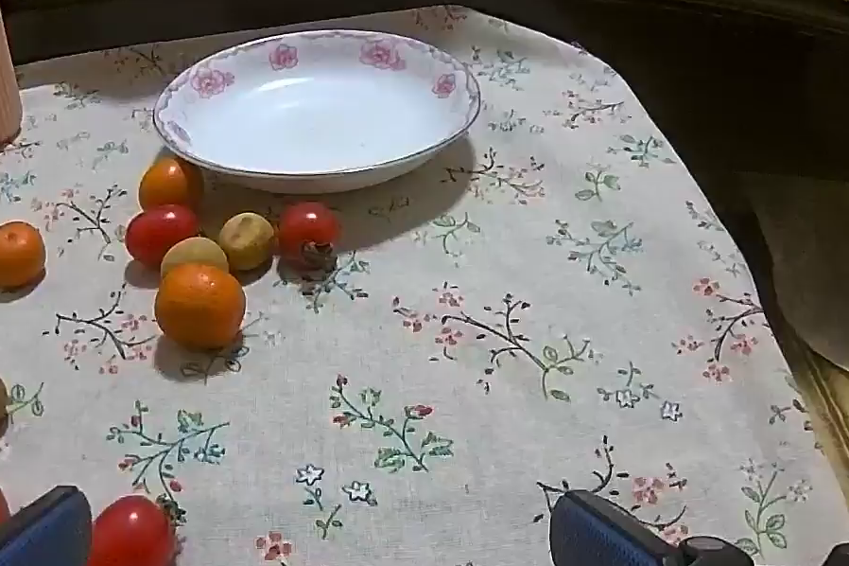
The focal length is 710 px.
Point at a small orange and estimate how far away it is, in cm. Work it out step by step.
Location: (200, 304)
Edges: (155, 299), (243, 314)
Span in the image = √((243 − 155)² + (314 − 299)²) = 89 px
Real span ≈ 3.6 cm
Depth = focal length × real span / span in the image = 710 × 3.6 / 89 = 28.7 cm
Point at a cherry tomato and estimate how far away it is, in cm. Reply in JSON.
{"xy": [132, 535], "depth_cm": 20.5}
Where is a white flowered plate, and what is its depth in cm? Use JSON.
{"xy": [316, 112], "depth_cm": 41.5}
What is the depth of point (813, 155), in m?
0.537
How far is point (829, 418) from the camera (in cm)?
56.5
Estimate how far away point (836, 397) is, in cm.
57.9
